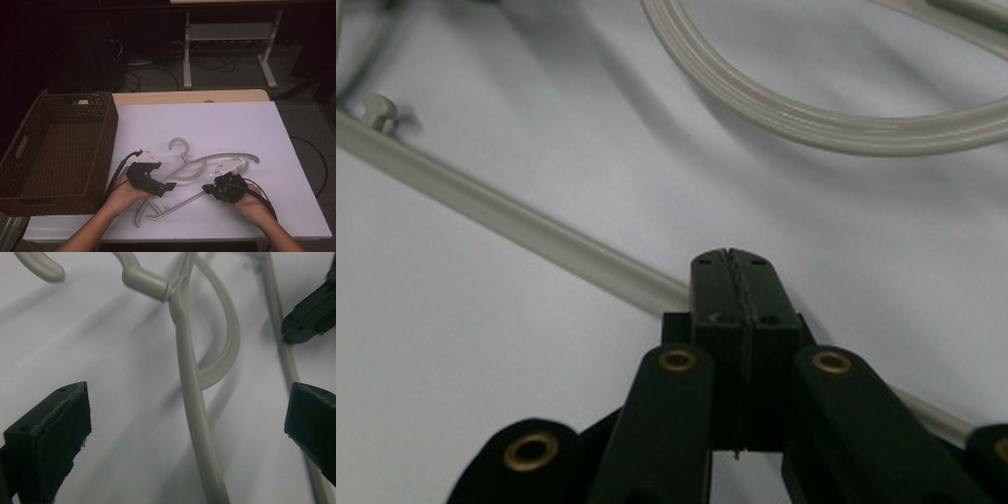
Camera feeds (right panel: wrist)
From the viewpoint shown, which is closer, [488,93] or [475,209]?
[475,209]

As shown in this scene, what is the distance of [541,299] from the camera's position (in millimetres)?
127

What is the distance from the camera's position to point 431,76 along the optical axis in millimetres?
165

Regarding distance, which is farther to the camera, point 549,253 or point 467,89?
point 467,89

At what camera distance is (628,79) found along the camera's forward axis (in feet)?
0.52

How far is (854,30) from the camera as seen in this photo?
15.6 centimetres

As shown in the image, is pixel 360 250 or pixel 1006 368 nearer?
pixel 1006 368

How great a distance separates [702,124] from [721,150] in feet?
0.04

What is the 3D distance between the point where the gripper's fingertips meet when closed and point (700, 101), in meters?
0.07

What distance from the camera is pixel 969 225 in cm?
12.6

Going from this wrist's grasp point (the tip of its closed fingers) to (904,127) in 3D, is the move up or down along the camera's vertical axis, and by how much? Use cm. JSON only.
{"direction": "up", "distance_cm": 4.1}

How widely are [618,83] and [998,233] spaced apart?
12.6cm

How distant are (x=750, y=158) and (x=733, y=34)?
54mm

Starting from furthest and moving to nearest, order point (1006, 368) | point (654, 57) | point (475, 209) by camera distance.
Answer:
1. point (654, 57)
2. point (475, 209)
3. point (1006, 368)

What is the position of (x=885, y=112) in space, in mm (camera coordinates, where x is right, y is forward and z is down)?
(67, 141, -44)

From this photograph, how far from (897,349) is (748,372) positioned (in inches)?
2.32

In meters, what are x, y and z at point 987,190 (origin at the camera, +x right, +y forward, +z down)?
(0.091, 0.129, -0.018)

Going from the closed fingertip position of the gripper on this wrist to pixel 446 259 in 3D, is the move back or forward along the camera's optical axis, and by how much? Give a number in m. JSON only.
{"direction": "forward", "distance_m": 0.024}

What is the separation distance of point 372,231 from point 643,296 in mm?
94

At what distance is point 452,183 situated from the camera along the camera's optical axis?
0.453 feet

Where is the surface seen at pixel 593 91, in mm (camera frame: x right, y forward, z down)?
(-27, 156, -55)

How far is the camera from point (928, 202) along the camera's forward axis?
130mm

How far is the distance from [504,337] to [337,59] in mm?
130

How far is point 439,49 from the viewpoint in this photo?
0.17 m

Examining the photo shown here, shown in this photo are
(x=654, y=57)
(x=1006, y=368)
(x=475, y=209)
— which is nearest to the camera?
(x=1006, y=368)

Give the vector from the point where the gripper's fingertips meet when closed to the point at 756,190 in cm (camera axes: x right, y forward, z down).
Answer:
(1.4, 2.5, -2.5)

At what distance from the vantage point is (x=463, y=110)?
158 mm
